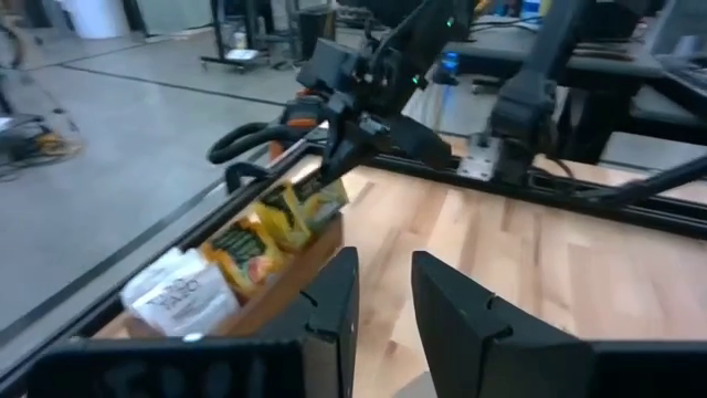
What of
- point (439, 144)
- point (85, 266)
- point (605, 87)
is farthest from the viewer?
point (85, 266)

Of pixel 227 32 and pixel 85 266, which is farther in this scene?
pixel 227 32

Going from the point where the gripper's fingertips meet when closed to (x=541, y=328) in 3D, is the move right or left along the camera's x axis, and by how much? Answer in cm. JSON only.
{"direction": "right", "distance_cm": 2.3}

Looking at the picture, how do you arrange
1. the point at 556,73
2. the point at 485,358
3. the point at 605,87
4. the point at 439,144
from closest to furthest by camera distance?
the point at 485,358, the point at 439,144, the point at 556,73, the point at 605,87

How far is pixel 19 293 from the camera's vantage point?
1.499 m

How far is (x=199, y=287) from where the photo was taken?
32.2 cm

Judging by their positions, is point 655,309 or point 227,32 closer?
point 655,309

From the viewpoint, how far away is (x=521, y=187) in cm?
56.6

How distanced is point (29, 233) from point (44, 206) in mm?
267

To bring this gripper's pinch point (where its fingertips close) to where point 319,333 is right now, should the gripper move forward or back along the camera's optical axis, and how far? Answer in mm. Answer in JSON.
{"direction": "back", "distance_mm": 49}

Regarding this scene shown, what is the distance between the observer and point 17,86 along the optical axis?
10.926 ft

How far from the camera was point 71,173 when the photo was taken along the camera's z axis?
7.660ft

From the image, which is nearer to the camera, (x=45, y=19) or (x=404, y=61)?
(x=404, y=61)

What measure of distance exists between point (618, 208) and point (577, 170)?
0.127 meters

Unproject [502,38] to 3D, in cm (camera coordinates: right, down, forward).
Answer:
(36.1, -40.6, 88.3)

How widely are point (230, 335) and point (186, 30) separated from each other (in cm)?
597.4

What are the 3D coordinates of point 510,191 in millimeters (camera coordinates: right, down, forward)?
(247, -16, 571)

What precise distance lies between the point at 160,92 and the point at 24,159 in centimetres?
151.2

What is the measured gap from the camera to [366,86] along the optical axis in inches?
12.22

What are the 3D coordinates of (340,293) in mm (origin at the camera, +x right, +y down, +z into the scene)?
(-3, 19, 76)

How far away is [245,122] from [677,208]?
3.044 meters

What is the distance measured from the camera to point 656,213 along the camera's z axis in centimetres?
50.6

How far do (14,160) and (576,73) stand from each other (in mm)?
3309

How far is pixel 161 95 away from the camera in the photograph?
362.8 centimetres

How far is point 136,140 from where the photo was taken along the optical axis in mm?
2752

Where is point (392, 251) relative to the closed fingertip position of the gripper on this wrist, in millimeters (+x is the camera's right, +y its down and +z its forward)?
(37, 46, 360)

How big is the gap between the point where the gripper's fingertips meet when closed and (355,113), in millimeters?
261
